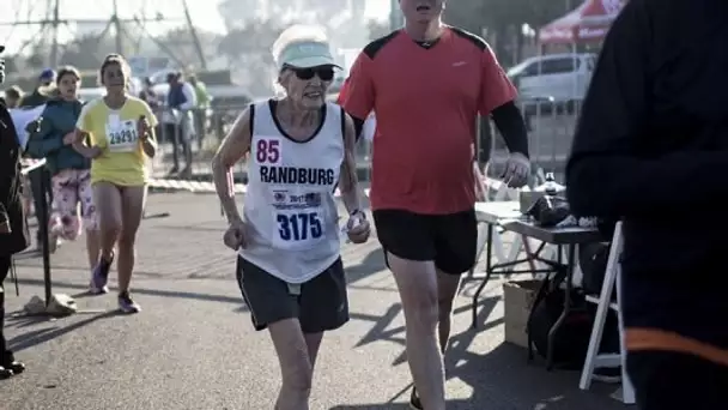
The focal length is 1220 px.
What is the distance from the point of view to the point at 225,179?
194 inches

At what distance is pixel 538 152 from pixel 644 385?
1443 centimetres

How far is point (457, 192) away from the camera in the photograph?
5.25 metres

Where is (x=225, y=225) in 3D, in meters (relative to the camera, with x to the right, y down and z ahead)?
(-1.68, 0.25, 14.73)

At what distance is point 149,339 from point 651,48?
596cm

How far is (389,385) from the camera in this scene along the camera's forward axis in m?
6.55

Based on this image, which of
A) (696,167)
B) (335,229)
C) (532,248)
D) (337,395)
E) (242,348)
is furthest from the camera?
(532,248)

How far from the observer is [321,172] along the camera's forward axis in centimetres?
486

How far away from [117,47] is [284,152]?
1576 inches

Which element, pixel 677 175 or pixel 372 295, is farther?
pixel 372 295

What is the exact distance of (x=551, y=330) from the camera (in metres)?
6.65

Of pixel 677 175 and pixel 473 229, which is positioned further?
pixel 473 229

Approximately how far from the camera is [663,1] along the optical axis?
2408 millimetres

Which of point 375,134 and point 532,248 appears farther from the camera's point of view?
point 532,248

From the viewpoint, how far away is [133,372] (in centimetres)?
700

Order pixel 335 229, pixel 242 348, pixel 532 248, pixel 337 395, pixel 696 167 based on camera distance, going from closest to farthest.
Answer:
pixel 696 167 → pixel 335 229 → pixel 337 395 → pixel 242 348 → pixel 532 248

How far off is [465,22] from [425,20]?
36739 mm

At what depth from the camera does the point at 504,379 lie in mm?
6590

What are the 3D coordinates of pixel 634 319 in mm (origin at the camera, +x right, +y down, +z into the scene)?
(550, 233, 2477)

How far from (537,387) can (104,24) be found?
40.4 m

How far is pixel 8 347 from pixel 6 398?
138cm

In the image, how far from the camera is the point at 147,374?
6938 millimetres

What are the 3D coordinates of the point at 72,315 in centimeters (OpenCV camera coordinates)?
(-211, 80, 880)
